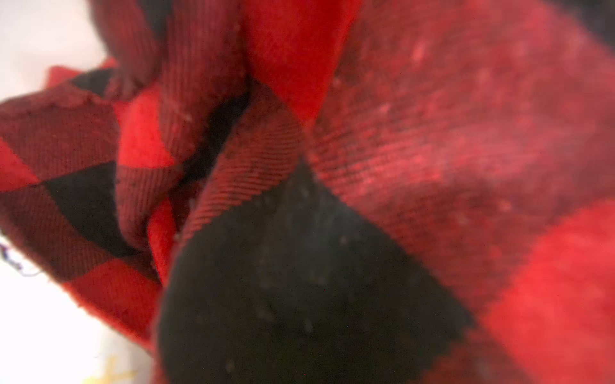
Give me the range from the camera to the spot at column 182, row 123. Give it in cm. Leave out the unit.
5.7
The spot at column 60, row 314 or the spot at column 216, row 62, which one's closer?
spot at column 216, row 62
how far away is the spot at column 182, row 123 from the spot at column 66, row 363
Give it in cm. Leave out the unit.
13.7
From where this photo was taken, how far away is the spot at column 277, row 360? Give it in cm. Leave out the unit.
4.8
What is the distance between the spot at column 277, row 360 and the spot at column 161, row 182, measured point to point? Give it in cm. Leave out the unit.
5.6
Ranking the spot at column 66, row 363 and the spot at column 287, row 349 by distance from the camera, which comes out farther?
spot at column 66, row 363
